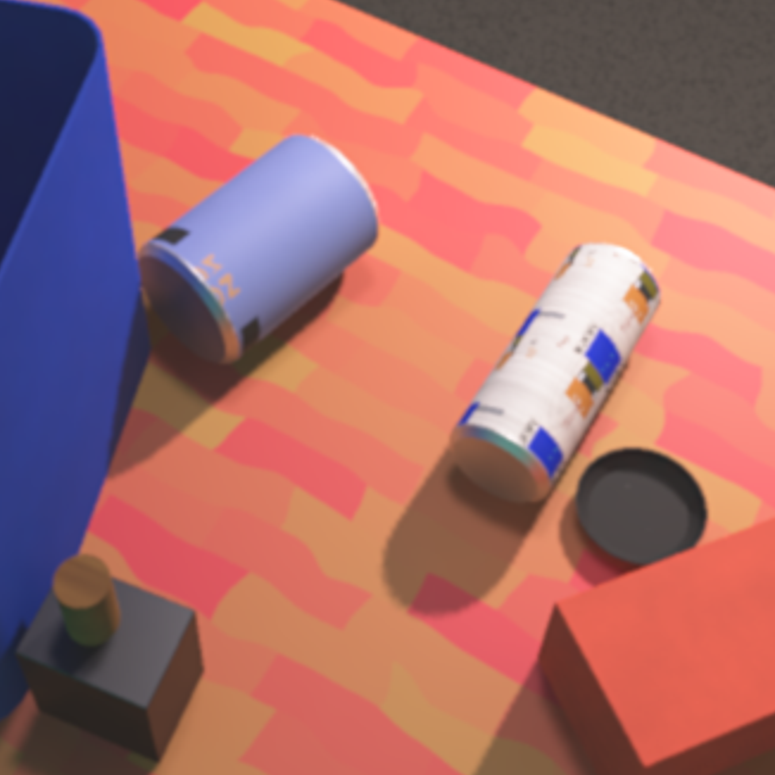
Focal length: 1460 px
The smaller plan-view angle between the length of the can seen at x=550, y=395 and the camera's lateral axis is 60°.
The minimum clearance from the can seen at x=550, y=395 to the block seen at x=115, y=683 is 15.2 centimetres.
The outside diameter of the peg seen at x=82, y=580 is 2.3 centimetres.
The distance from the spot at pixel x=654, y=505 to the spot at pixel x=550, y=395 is 7.9 centimetres.
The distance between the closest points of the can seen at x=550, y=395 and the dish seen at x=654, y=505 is 1.0 centimetres.
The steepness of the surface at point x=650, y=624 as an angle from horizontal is 0°.
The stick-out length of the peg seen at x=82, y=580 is 3.7 centimetres.
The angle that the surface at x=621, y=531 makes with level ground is 0°.
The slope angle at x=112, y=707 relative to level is 89°.
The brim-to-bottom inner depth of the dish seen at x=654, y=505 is 0.8 centimetres.
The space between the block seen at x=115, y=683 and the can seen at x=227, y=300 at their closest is 14.0 centimetres.
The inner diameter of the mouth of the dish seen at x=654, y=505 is 6.0 centimetres.
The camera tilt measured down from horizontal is 58°.
